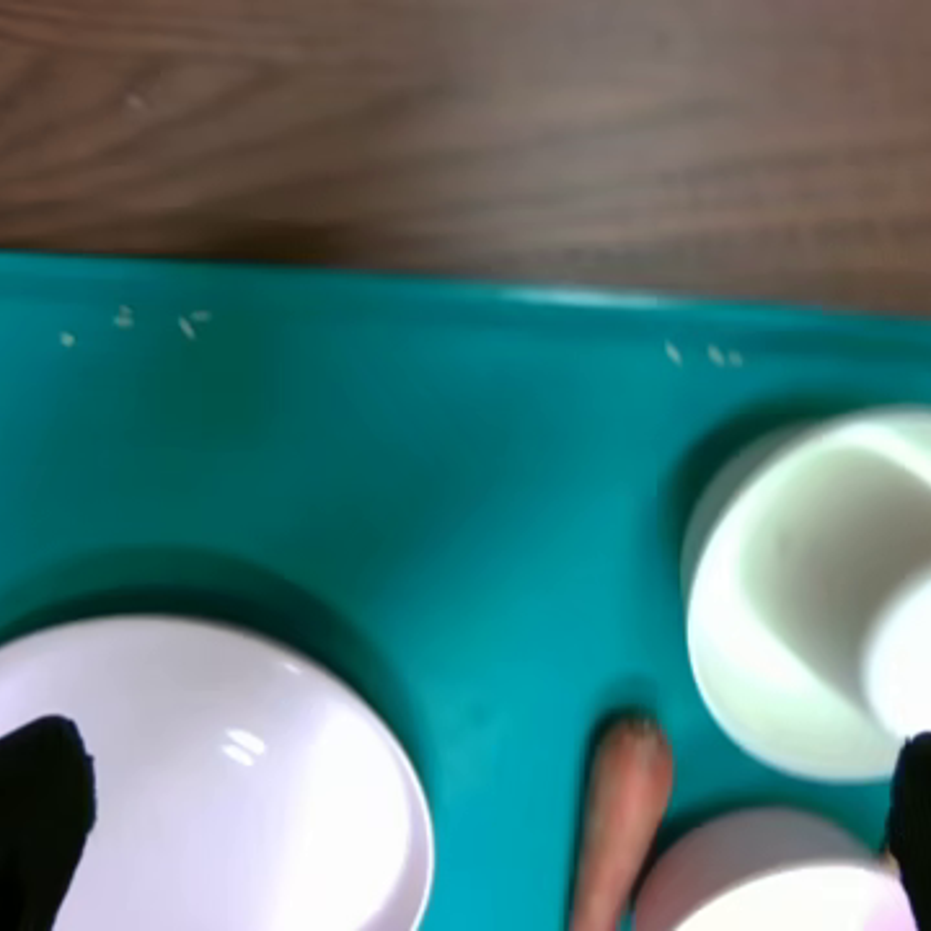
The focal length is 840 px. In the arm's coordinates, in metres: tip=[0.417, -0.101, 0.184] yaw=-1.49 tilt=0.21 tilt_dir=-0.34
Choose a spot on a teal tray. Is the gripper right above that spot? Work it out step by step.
Teal tray: at (378, 469)
Spot straight below the gripper: (442, 425)
Offset right in the picture ≈ -0.021 m
Offset up in the picture ≈ -0.014 m
Picture right, in the arm's axes = (cos(yaw), sin(yaw)) = (cos(-1.49), sin(-1.49)) = (0.081, -0.997)
Picture up, in the arm's axes = (-sin(yaw), cos(yaw)) = (0.997, 0.081)
Move = offset right * picture right + offset up * picture up = -0.021 * (0.081, -0.997) + (-0.014) * (0.997, 0.081) = (-0.016, 0.020) m
New position = tip + move = (0.417, -0.101) + (-0.016, 0.020) = (0.401, -0.081) m
Distance to move = sqrt((-0.016)^2 + 0.020^2) = 0.026 m
Lined up (within 0.02 m)? 0.026 >= 0.02, so no
